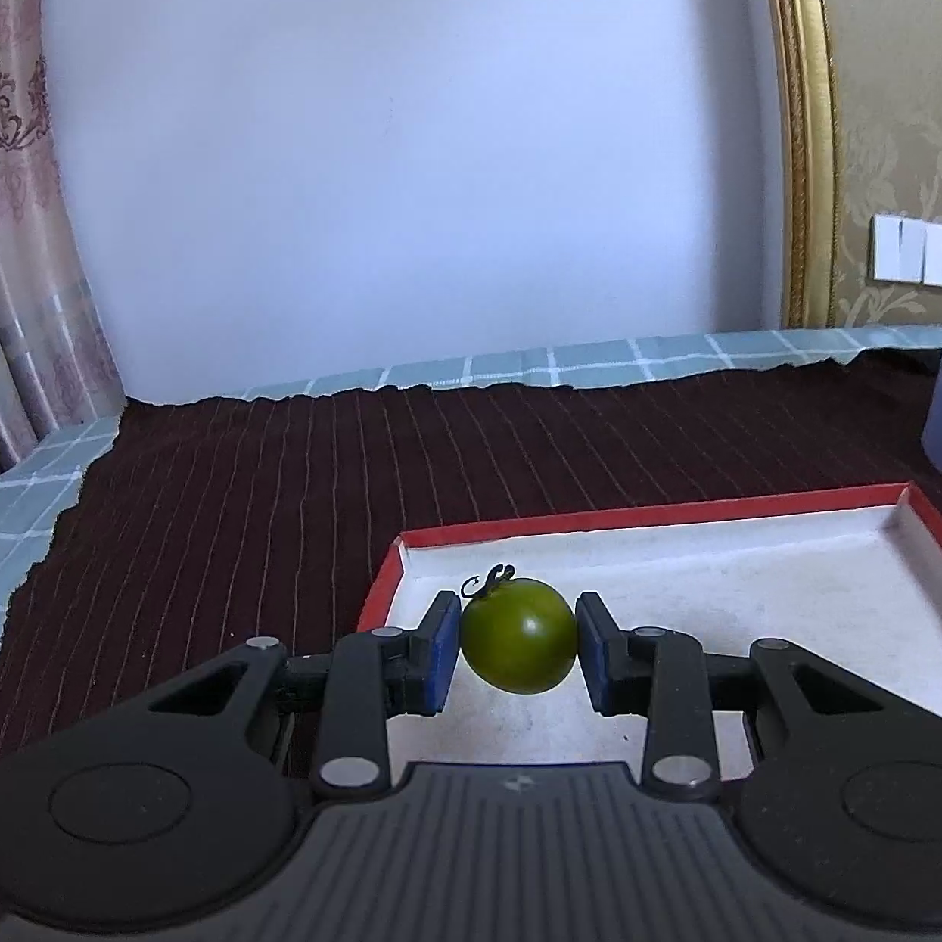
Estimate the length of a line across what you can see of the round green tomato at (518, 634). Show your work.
True span ~ 3.0 cm
Opposite edges: (518, 578), (518, 693)
Apparent span = 693 - 578 = 115 px
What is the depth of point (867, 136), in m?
0.527
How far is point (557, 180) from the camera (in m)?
0.715
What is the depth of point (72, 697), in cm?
24.7
